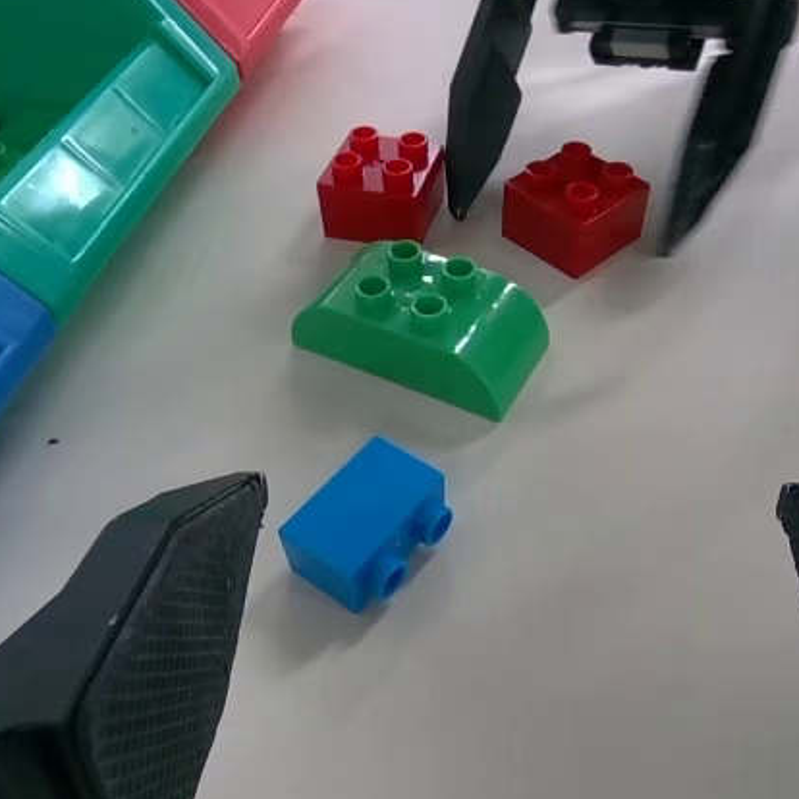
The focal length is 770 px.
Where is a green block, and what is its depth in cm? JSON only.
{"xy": [429, 323], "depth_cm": 18.4}
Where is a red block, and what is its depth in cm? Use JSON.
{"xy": [576, 207], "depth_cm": 21.3}
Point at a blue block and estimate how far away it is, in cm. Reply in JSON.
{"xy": [352, 535], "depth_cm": 15.1}
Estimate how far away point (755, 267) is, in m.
0.218
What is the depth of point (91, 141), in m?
0.203
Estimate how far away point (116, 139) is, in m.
0.210
